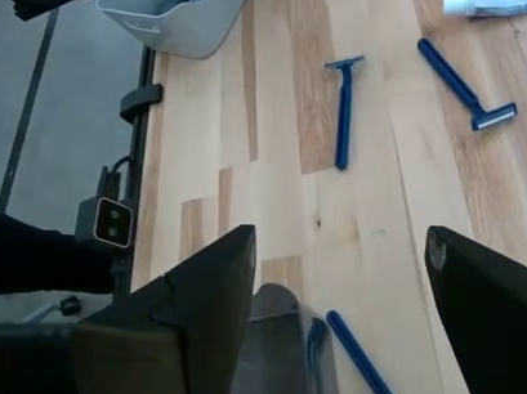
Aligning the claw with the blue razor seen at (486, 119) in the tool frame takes 0.136 meters to the right and 0.023 meters down.
